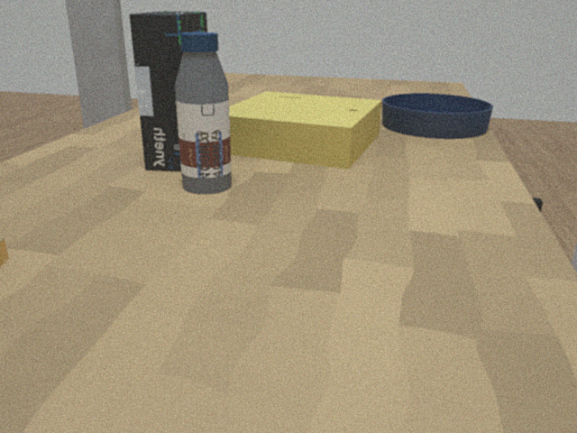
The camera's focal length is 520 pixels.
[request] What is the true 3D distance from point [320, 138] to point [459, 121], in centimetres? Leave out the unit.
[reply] 20.4
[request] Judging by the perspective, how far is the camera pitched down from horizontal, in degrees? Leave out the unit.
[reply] 23
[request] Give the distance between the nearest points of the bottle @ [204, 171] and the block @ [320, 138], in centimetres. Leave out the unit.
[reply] 7.4
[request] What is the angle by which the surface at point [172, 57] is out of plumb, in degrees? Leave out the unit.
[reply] 0
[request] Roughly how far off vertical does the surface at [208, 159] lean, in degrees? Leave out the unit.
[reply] 0
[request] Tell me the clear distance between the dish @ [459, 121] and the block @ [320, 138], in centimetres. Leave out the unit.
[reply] 2.3
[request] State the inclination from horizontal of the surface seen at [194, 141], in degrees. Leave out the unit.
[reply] 90
